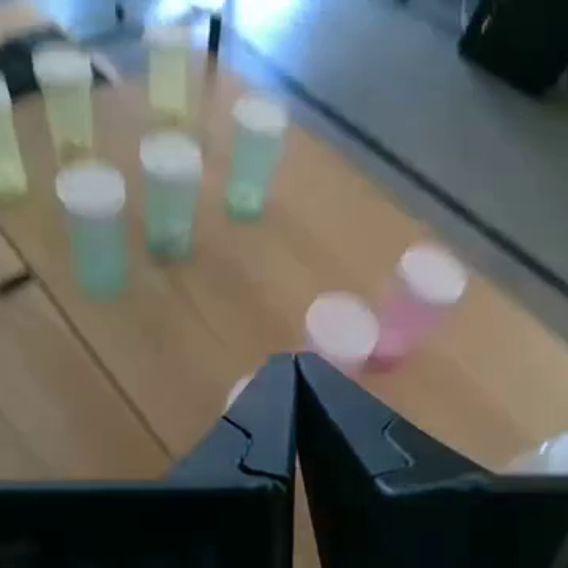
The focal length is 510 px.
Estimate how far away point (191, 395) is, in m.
0.23
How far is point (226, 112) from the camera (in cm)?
34.4
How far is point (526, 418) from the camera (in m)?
0.24
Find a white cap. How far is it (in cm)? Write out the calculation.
Location: (89, 182)
Opposite edges: (57, 189), (123, 189)
Span in pixels = 123 - 57 = 66 px
Physical span: about 2.7 cm
Depth = focal length * physical span / span in pixels = 510 * 2.7 / 66 = 20.9 cm
